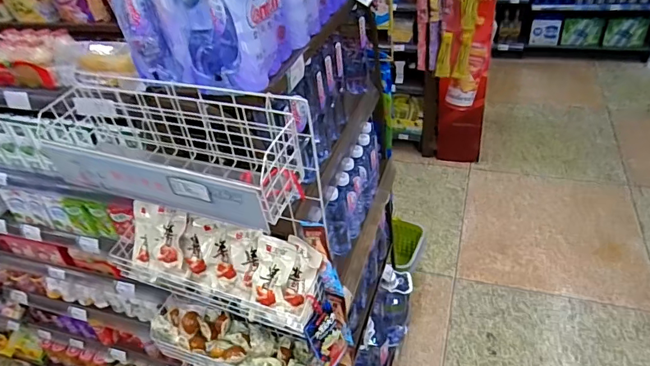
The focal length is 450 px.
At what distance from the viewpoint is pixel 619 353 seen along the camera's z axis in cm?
165.6

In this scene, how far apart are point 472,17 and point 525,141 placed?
903 mm

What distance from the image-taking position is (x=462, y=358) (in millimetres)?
1709

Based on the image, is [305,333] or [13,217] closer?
[305,333]

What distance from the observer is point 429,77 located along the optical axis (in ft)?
7.66

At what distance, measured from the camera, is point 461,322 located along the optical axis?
182.3 cm

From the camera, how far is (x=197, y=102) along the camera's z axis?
639 mm

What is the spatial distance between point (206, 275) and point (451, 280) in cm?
141.6

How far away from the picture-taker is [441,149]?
8.172ft

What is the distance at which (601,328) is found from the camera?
1.74 meters

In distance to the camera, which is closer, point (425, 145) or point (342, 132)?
point (342, 132)

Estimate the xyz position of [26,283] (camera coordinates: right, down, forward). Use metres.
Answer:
(-0.941, 0.316, 1.424)

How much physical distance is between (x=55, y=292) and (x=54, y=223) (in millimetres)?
387

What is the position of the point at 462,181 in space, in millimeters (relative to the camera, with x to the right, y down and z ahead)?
(747, -8, 2451)

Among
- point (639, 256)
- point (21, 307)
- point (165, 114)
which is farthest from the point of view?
point (639, 256)

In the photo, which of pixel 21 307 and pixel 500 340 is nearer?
pixel 21 307

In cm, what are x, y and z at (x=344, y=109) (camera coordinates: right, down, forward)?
(4.5, -17.2, 105.3)

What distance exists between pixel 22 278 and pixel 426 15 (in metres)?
1.93

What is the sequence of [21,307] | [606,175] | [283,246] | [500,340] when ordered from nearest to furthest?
[283,246]
[21,307]
[500,340]
[606,175]

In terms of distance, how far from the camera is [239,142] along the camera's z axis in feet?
2.18

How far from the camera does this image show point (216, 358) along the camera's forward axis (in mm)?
929

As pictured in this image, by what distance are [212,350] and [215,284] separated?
214 mm

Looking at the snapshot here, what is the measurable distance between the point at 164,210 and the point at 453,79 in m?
1.83
